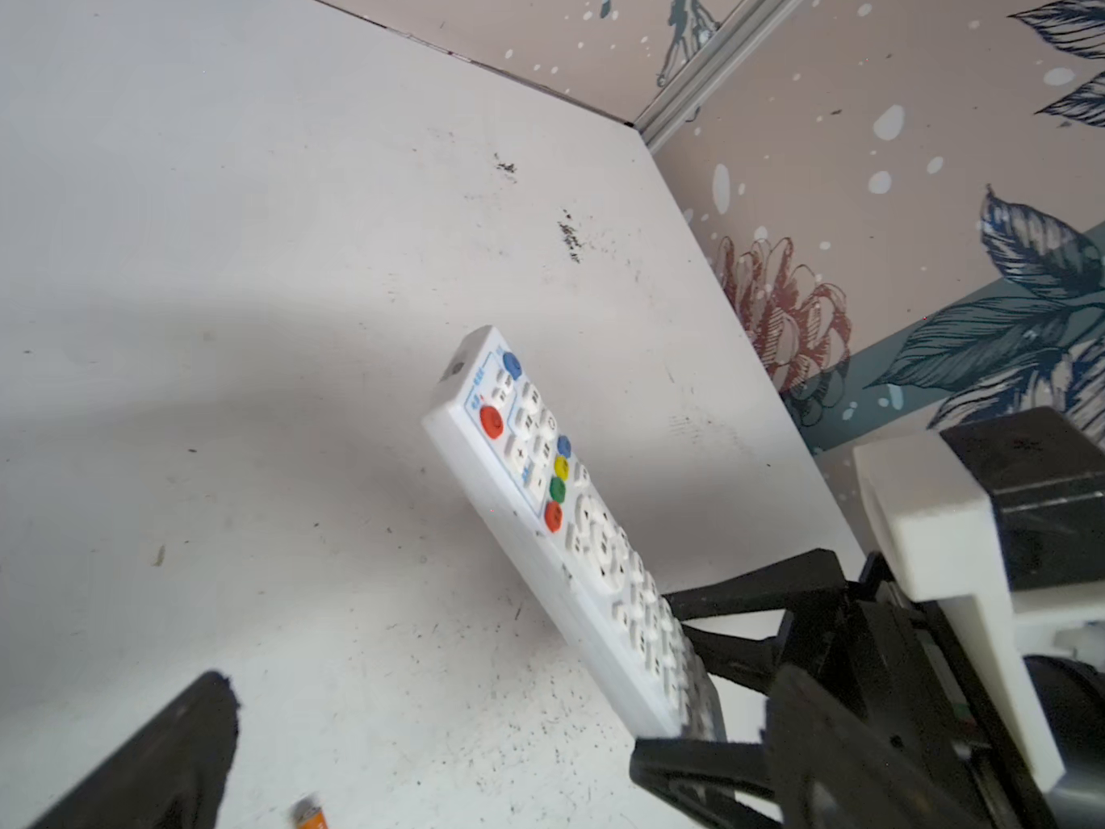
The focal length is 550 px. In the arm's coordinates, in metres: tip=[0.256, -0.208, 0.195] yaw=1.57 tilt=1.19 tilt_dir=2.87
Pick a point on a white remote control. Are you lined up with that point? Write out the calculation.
White remote control: pixel (508, 452)
Going straight down, the gripper lands at: (225, 767)
Gap right in the image ~ 0.016 m
Gap up in the image ~ 0.057 m
Image right, in the arm's axes = (cos(yaw), sin(yaw)) = (cos(1.57), sin(1.57)) = (0.001, 1.000)
Image up, in the arm's axes = (-sin(yaw), cos(yaw)) = (-1.000, 0.001)
Move = gap right * image right + gap up * image up = 0.016 * (0.001, 1.000) + 0.057 * (-1.000, 0.001) = (-0.057, 0.016) m
Target = tip + move = (0.256, -0.208) + (-0.057, 0.016) = (0.199, -0.192) m
Distance to move = sqrt((-0.057)**2 + 0.016**2) = 0.059 m
Lined up (within 0.02 m)? 0.059 >= 0.02, so no
